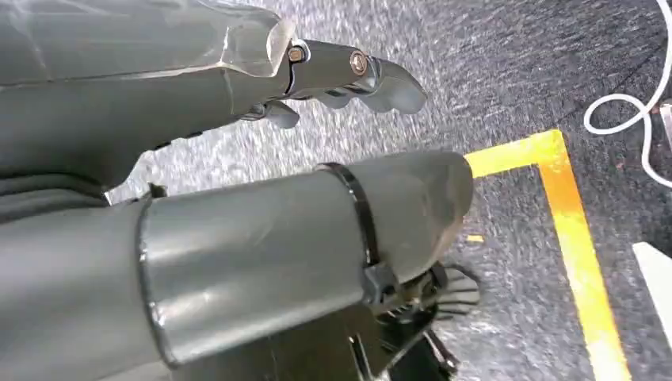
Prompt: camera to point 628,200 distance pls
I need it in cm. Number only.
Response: 51.9

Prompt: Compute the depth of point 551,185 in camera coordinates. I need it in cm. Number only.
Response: 56.5

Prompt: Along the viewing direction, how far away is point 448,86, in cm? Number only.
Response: 61.1

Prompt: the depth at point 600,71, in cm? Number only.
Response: 51.6

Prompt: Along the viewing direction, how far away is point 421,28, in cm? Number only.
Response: 61.4

